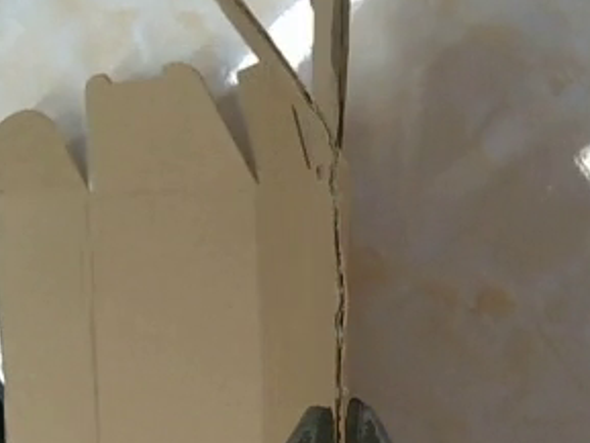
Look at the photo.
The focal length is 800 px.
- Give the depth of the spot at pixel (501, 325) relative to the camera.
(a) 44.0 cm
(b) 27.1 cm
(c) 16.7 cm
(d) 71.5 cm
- (b)
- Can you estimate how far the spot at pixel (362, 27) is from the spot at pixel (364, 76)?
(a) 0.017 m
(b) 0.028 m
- (a)
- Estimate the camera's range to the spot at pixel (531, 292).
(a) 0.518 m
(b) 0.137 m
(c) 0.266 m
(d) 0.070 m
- (c)
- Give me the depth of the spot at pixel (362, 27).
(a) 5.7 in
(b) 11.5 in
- (b)
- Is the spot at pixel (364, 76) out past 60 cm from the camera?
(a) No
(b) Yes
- (a)
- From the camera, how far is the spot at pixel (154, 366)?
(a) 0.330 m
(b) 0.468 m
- (a)
